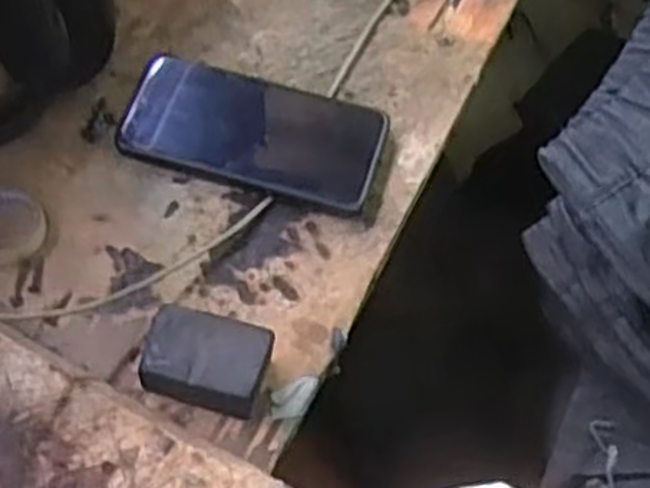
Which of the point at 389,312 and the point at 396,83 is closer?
the point at 396,83

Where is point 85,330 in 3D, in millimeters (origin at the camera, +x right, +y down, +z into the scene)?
(-137, 50, 525)

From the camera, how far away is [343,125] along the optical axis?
581mm

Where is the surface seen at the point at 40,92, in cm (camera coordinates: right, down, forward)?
(-16.6, -8.9, 53.5)

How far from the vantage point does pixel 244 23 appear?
0.629 metres

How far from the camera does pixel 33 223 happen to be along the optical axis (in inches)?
21.63

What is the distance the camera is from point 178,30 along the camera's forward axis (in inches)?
24.43

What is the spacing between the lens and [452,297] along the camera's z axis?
986mm

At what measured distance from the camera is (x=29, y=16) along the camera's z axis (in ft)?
1.600

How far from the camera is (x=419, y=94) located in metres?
0.611

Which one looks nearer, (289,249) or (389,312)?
(289,249)

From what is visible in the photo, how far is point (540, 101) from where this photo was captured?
95.4cm

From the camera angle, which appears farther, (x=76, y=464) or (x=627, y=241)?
(x=627, y=241)

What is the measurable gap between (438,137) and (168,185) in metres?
0.175

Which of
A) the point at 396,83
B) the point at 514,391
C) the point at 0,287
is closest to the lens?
the point at 0,287

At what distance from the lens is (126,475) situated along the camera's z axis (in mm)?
477

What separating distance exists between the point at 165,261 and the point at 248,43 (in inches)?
6.60

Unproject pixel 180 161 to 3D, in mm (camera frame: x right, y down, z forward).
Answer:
(-91, -52, 580)

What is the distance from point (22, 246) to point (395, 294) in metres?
0.539

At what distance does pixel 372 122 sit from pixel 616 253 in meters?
0.167

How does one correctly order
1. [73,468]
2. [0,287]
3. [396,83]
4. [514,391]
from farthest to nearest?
[514,391], [396,83], [0,287], [73,468]

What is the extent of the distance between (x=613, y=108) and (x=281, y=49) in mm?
216

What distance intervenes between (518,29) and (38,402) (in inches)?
50.89
